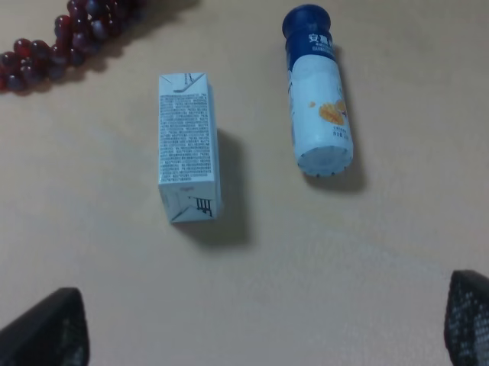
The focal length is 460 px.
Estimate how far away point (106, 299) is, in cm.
35.6
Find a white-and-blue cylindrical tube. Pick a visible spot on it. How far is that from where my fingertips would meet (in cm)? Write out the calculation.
Where the fingertips would meet: pixel (260, 303), depth: about 12.0 cm
White-and-blue cylindrical tube: pixel (319, 93), depth: about 40.4 cm
Ahead = object depth - fingertip depth = 40.4 - 12.0 = 28.4 cm
Right of the fingertips: about 6.3 cm
Down from the fingertips: about -11.2 cm
Total distance = sqrt(ahead^2 + right^2 + down^2) = sqrt(28.4^2 + 6.3^2 + (-11.2)^2) = 31.2 cm
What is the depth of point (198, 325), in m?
0.35
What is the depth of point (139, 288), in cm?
36.0
